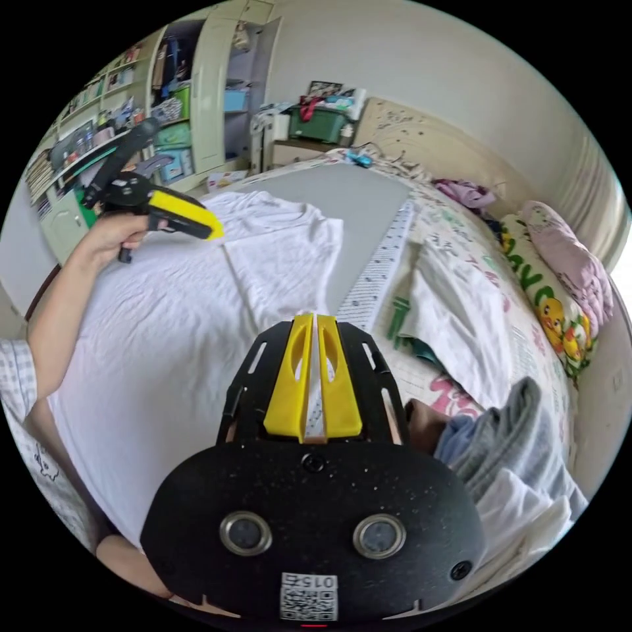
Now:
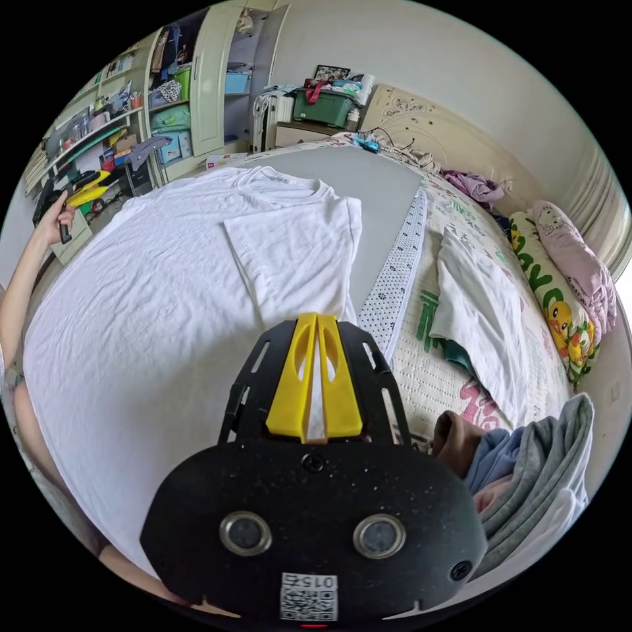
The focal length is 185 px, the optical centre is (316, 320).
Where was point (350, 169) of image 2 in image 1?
[338, 188]
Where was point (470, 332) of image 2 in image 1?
[437, 331]
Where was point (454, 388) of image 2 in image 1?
[424, 381]
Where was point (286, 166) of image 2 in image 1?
[280, 189]
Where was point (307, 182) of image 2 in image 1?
[296, 205]
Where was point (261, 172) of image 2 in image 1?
[256, 196]
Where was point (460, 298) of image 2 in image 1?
[430, 302]
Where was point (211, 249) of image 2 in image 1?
[215, 269]
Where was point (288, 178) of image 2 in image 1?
[280, 202]
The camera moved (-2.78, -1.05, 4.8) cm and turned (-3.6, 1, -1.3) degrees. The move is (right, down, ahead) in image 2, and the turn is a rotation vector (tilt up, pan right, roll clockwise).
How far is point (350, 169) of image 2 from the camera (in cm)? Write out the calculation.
In image 1: (338, 188)
Lens distortion: too large to triangulate
Depth ≈ 45.4 cm
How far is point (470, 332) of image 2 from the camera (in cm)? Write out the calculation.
In image 1: (437, 331)
Lens distortion: too large to triangulate
Depth ≈ 18.6 cm
